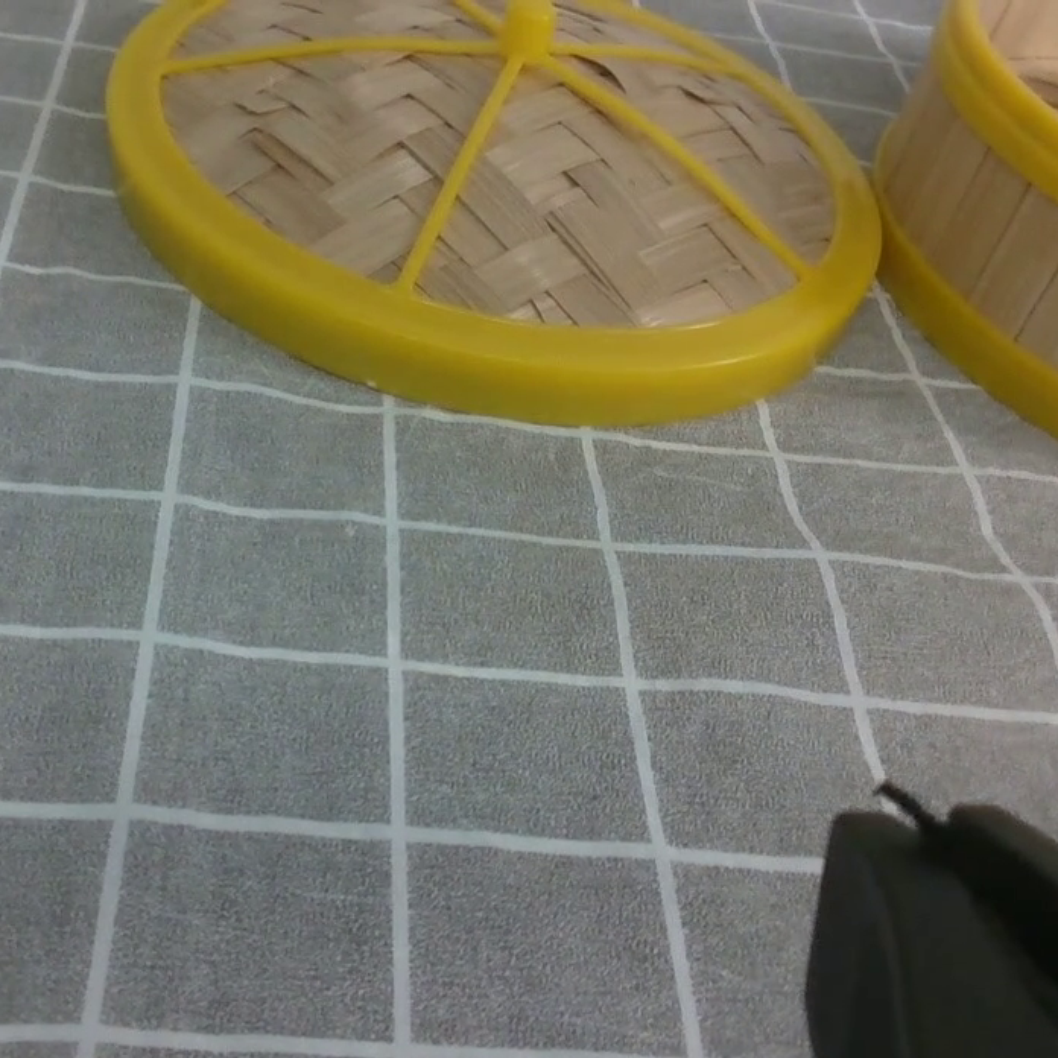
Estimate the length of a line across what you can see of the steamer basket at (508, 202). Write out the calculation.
True size ≈ 20.5 cm
Edges: (128, 212), (876, 212)
Apparent size = 876 - 128 = 748 px
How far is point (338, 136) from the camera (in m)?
0.341
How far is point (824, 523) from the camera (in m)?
0.313
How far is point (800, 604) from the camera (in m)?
0.291
